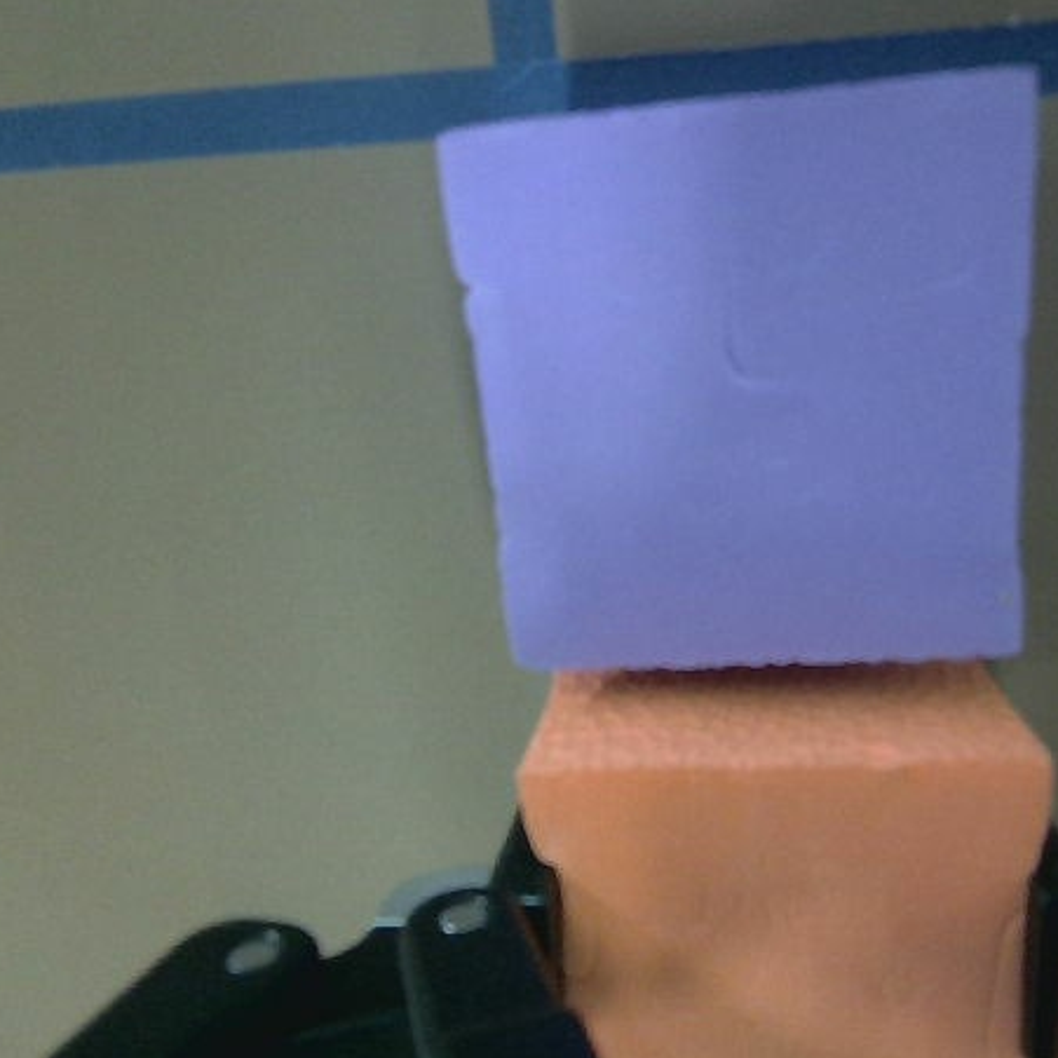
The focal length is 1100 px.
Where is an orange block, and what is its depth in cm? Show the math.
Position in the image: (794, 855)
Edge pixels: (561, 883), (1026, 883)
Span in pixels = 1026 − 561 = 465 px
Physical span ≈ 5.3 cm
Distance = focal length × physical span / span in pixels = 1100 × 5.3 / 465 = 12.5 cm
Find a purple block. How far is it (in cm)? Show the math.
Position in the image: (751, 306)
Edge pixels: (735, 97), (792, 660)
Span in pixels = √((792 − 735)² + (660 − 97)²) = 566 px
Physical span ≈ 5.9 cm
Distance = focal length × physical span / span in pixels = 1100 × 5.9 / 566 = 11.5 cm
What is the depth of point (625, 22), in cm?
16.0
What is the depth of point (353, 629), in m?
0.201
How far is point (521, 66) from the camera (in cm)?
16.3
